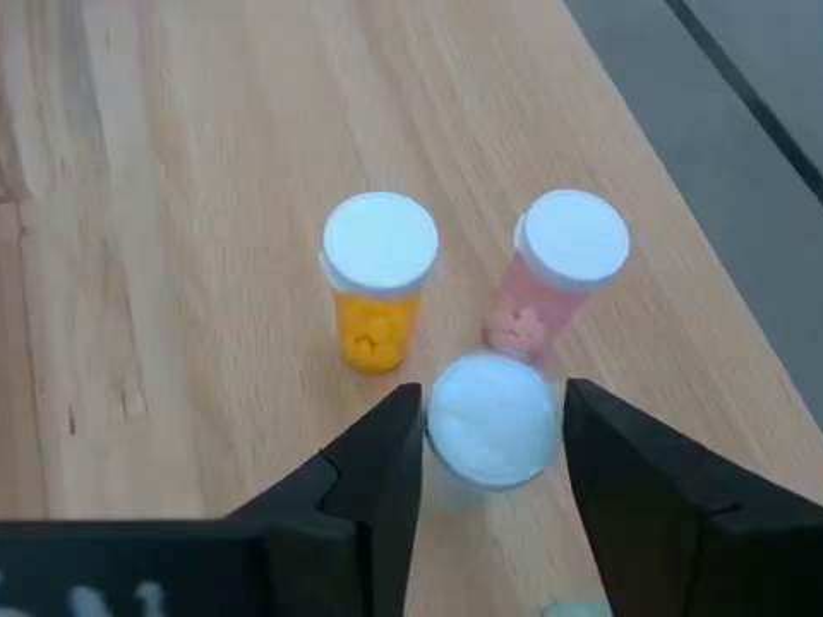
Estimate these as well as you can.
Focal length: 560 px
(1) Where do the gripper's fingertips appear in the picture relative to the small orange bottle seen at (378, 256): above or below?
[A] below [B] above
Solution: [A] below
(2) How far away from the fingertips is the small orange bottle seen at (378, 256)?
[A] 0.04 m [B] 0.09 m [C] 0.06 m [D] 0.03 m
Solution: [A] 0.04 m
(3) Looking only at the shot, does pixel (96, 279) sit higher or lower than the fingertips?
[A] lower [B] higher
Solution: [B] higher
